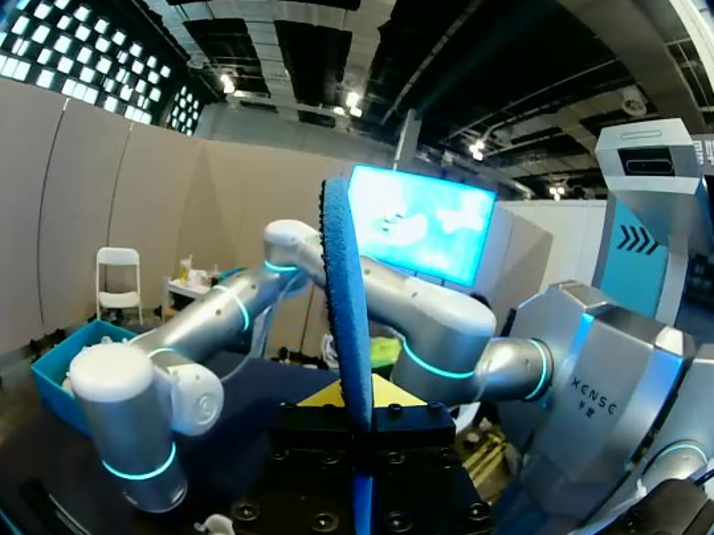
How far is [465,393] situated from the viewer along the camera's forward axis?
1.220 ft

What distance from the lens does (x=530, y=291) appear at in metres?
2.53

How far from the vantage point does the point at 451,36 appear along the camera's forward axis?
304.4 centimetres

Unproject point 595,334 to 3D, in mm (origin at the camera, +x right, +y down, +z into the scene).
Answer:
(332, 94, 277)

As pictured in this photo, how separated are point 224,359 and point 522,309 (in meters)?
1.03

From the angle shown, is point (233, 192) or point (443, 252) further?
point (233, 192)

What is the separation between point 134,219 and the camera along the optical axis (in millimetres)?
1938

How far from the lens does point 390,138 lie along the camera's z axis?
6663mm

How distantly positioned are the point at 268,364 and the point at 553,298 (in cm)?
102.1

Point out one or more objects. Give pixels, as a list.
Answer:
- insole (347, 329)

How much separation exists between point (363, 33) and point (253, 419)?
5040mm

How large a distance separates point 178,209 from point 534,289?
12.355ft

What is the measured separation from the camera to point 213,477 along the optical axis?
0.45m

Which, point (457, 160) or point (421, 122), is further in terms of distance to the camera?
point (457, 160)

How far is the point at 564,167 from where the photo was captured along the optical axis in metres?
5.15

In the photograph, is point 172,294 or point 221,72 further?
point 221,72

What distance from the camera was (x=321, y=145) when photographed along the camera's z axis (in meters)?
6.83

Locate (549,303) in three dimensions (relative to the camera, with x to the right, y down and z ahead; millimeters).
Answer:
(379, 72, 458)
